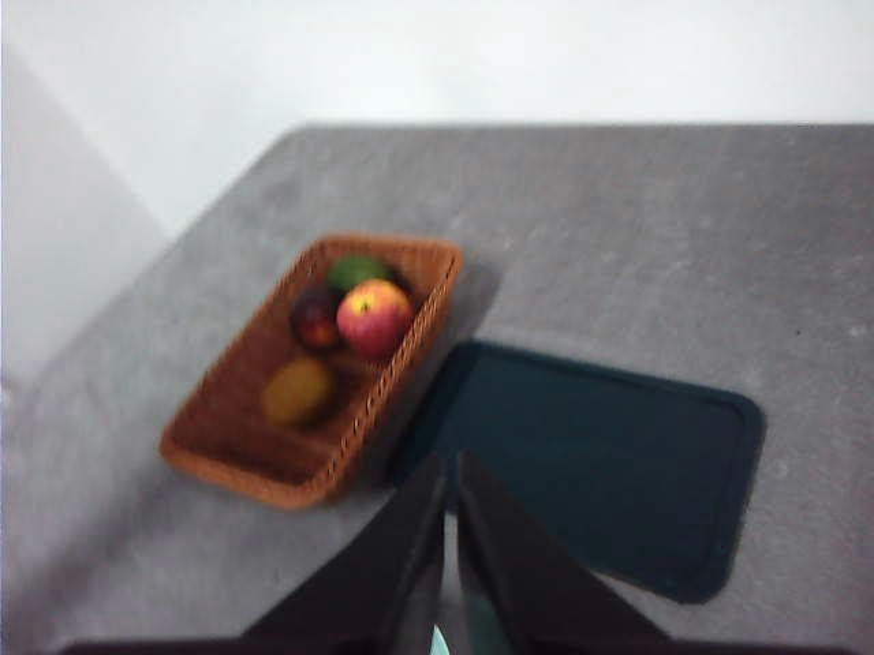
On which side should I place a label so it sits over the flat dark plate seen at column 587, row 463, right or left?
right
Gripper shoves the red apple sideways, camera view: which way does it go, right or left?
left
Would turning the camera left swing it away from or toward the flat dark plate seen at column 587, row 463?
away from
